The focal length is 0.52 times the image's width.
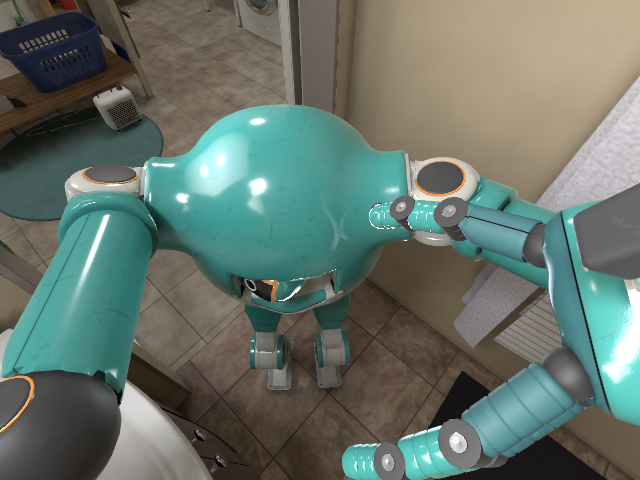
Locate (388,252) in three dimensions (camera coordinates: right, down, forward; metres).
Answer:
(0.283, 0.052, 1.405)

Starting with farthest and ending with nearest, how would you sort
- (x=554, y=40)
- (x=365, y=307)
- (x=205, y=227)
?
1. (x=365, y=307)
2. (x=554, y=40)
3. (x=205, y=227)

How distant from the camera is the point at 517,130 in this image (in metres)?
0.750

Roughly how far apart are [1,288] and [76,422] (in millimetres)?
520

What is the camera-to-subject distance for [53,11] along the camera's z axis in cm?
305.8

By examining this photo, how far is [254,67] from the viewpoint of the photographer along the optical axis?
2809 mm

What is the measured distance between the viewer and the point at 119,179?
44.4 centimetres

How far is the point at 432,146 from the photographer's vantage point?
0.931m

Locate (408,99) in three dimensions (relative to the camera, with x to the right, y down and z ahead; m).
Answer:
(0.232, -0.368, 0.892)

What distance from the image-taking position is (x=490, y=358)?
1369 mm

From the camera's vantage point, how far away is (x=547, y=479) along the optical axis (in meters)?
1.210

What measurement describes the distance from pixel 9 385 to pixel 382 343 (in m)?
1.409

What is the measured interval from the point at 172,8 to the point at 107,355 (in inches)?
166.61

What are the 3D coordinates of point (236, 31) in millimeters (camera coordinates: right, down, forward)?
(-779, -1944, 3173)

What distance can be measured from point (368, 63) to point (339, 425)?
4.111ft

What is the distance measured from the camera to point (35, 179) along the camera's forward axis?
205.2 centimetres

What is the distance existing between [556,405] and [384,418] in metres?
1.368

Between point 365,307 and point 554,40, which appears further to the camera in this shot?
point 365,307

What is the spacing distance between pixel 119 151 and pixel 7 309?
74.77 inches

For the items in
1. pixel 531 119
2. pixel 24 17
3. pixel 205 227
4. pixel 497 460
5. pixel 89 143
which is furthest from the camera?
pixel 24 17

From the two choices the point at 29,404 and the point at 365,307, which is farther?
the point at 365,307

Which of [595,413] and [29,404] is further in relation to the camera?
[595,413]

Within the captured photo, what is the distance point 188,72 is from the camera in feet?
9.056
